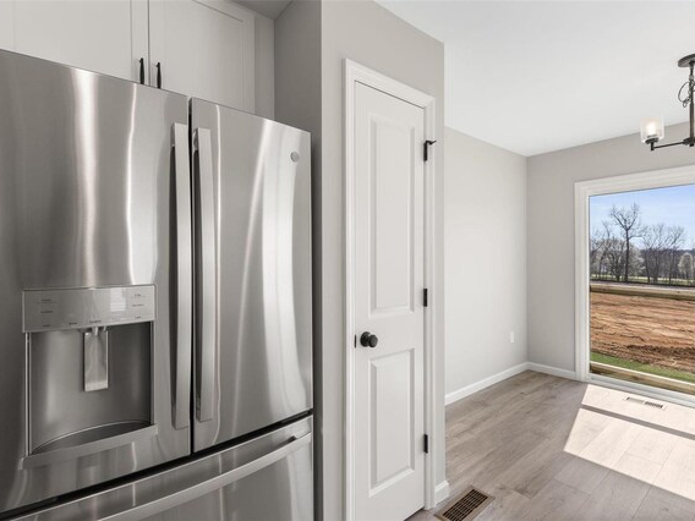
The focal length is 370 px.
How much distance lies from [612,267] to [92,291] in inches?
182

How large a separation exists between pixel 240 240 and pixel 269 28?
123 centimetres

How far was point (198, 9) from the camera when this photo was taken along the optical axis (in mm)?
1610

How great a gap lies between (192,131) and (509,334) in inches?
159

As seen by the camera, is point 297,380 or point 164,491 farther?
point 297,380

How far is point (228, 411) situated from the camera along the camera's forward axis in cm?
126

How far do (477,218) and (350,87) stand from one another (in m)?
2.56

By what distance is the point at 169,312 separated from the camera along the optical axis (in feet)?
3.78

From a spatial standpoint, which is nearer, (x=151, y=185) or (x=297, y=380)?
(x=151, y=185)

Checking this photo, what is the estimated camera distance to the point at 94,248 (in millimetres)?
1026

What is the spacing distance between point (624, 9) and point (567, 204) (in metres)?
2.64

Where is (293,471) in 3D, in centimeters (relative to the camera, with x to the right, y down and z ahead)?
(-21, 80, 142)

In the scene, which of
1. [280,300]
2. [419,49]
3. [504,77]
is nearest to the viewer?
[280,300]

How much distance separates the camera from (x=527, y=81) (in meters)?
2.56

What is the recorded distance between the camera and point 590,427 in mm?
2973

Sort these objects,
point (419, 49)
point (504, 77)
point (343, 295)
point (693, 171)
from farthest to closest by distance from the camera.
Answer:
point (693, 171) > point (504, 77) > point (419, 49) > point (343, 295)

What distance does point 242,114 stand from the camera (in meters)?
1.30

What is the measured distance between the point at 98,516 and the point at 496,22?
2608mm

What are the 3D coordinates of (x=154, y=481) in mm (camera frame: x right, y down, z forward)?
(-569, 654, 1115)

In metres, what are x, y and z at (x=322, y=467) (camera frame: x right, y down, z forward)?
(-0.11, 0.88, 1.58)

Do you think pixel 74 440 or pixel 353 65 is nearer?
pixel 74 440

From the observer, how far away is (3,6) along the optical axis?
1.22 m

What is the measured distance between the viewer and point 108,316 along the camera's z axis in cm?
103
